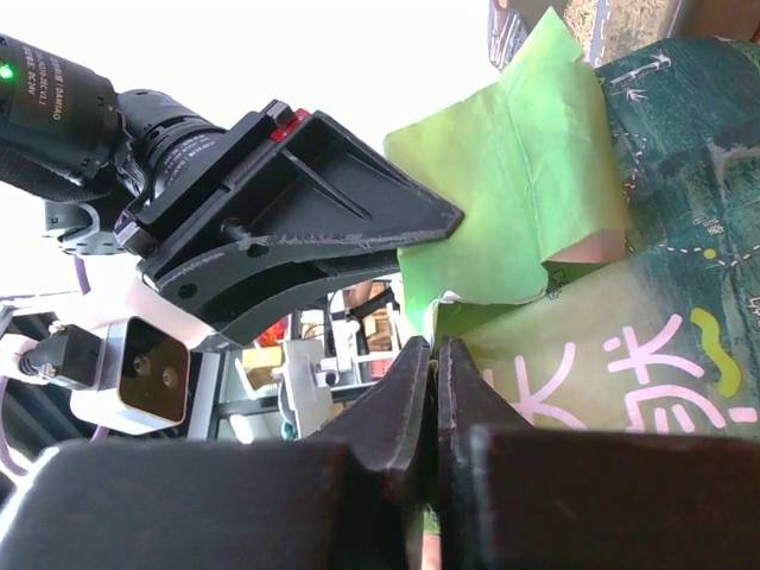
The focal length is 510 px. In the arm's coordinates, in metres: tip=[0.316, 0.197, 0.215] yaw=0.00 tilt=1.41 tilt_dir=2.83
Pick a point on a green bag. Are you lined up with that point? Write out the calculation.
Green bag: pixel (754, 333)
Going straight down, the gripper lands at: (597, 322)
Gap right in the picture ≈ 0.024 m
Gap up in the picture ≈ 0.010 m (measured in the arm's xy plane; from this camera angle, the point appears below the landing spot)
Picture right, in the arm's axes = (cos(yaw), sin(yaw)) = (cos(0.00), sin(0.00)) = (1.000, 0.000)
Picture up, in the arm's axes = (-sin(yaw), cos(yaw)) = (0.000, 1.000)
Move = gap right · picture right + gap up · picture up = 0.024 · (1.000, 0.000) + 0.010 · (0.000, 1.000) = (0.024, 0.010) m
Target = tip + move = (0.316, 0.197) + (0.024, 0.010) = (0.340, 0.207) m
Length of the move = √(0.024² + 0.010²) = 0.026 m
Lined up (within 0.02 m)? 0.026 ≥ 0.02, so no
